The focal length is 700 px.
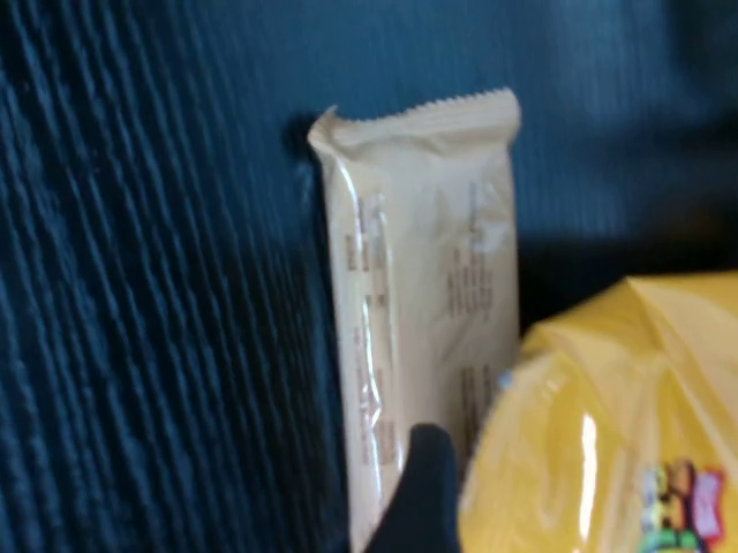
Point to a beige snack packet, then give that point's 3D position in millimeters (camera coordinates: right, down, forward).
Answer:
(420, 288), at (15, -1, 193)

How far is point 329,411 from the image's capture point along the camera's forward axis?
7.92 inches

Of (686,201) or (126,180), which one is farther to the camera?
(686,201)

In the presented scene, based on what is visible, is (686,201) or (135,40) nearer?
(135,40)

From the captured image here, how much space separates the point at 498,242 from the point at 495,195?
14 mm

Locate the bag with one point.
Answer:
(622, 426)

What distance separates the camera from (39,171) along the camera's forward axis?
0.159 m

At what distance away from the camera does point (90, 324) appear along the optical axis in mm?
169

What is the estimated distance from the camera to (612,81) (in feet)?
0.747

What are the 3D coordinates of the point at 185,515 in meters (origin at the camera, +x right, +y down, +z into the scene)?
(-0.048, 0.060, 0.187)

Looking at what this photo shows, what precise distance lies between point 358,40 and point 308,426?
0.107 metres

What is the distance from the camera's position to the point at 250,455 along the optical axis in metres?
0.193

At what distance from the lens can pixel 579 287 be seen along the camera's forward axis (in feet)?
0.768

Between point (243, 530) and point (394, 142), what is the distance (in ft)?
0.376

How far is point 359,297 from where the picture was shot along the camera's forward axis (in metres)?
0.191

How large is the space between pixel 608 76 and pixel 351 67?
0.298 feet

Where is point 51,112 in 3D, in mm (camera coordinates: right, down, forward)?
(-71, -40, 158)

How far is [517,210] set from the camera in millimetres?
217
